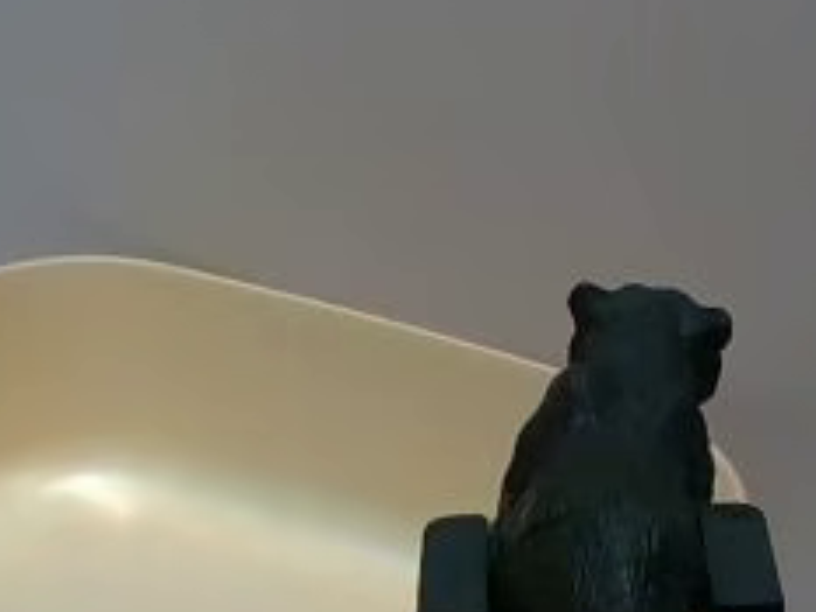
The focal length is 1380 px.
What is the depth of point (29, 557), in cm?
41.8
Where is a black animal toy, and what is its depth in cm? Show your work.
Location: (614, 491)
Opposite edges: (491, 565), (705, 568)
Apparent size = √((705 - 491)² + (568 - 565)²) = 214 px
Physical size ≈ 2.5 cm
Distance = focal length × physical size / apparent size = 1380 × 2.5 / 214 = 16.1 cm
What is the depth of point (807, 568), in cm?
41.4
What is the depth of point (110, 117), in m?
0.411
